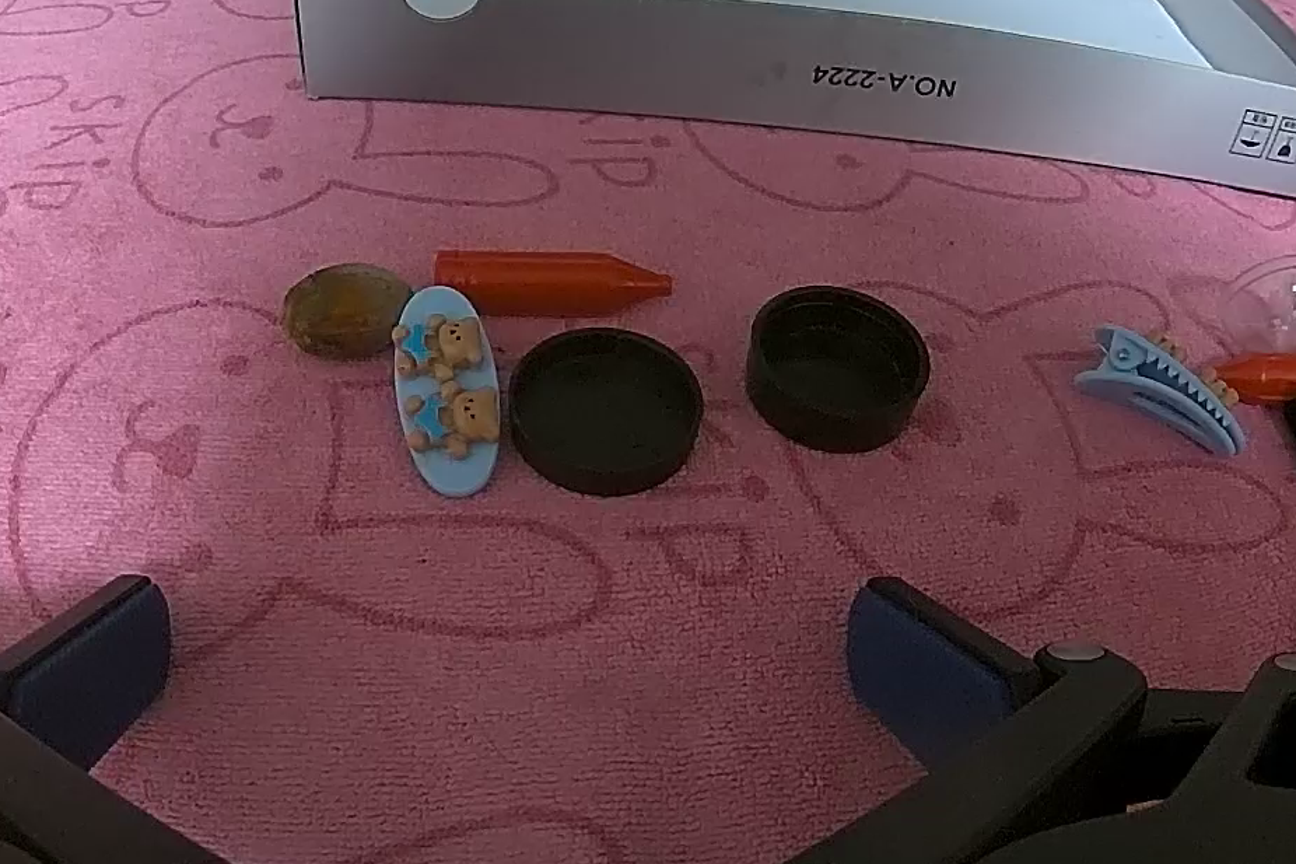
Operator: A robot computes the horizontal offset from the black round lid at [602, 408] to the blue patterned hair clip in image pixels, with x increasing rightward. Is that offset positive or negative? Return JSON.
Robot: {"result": "positive"}
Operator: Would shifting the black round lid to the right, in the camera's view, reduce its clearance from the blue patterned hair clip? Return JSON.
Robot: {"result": "yes"}
